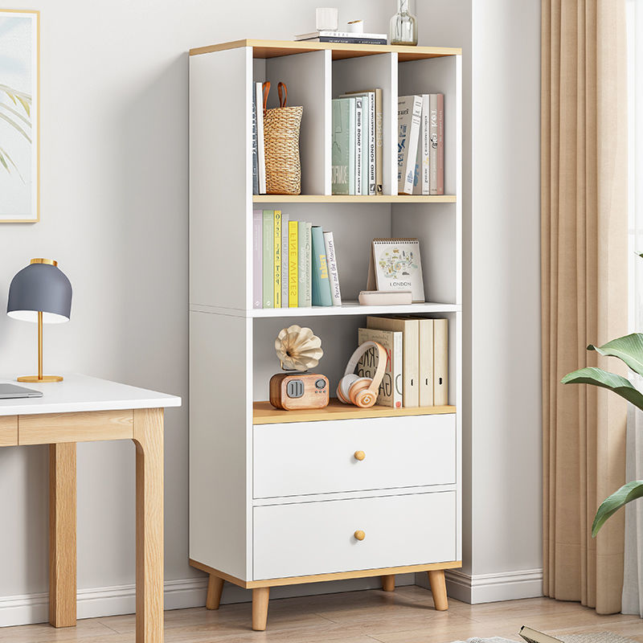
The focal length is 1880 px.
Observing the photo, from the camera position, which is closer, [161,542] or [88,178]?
[161,542]

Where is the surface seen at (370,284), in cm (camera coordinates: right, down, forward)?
(16, -12, 608)

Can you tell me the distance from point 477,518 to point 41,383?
5.33 feet

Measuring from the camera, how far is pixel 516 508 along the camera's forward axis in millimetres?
6207

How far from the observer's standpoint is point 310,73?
221 inches

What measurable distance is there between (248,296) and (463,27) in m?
1.28

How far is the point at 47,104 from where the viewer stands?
222 inches

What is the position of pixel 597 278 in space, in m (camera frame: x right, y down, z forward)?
(0.86, -0.13, 5.85)

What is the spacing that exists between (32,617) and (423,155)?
1.86 metres

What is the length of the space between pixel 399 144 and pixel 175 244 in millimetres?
772

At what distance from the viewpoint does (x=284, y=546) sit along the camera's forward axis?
5.54m

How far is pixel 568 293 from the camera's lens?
6037 mm

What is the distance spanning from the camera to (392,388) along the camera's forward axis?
580cm

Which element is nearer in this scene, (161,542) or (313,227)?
(161,542)

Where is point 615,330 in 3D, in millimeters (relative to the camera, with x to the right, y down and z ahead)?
(912, 29, 5821)

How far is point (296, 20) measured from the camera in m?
6.15

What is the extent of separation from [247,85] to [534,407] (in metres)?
1.61

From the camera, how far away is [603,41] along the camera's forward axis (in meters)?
5.76

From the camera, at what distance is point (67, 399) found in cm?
466

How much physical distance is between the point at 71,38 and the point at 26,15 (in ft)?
0.61
